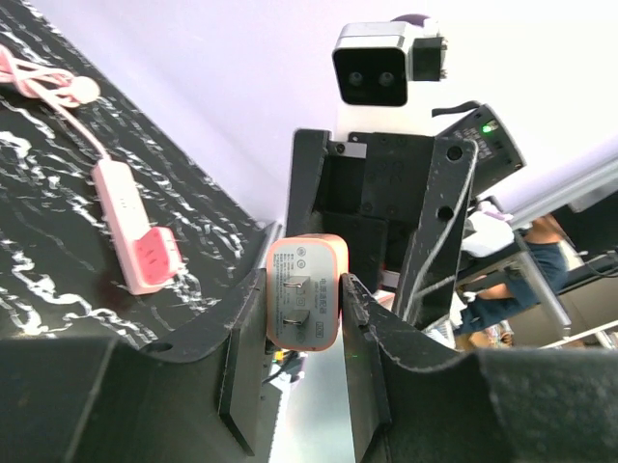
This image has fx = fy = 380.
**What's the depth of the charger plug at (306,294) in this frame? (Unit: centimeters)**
13.7 centimeters.

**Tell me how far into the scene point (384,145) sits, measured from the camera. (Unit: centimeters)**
22.0 centimeters.

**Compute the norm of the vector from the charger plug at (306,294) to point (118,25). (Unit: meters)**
0.749 meters.

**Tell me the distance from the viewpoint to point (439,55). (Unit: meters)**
0.200 meters.

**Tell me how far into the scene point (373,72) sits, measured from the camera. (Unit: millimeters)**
212 millimeters.

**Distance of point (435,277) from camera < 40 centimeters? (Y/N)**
Y.

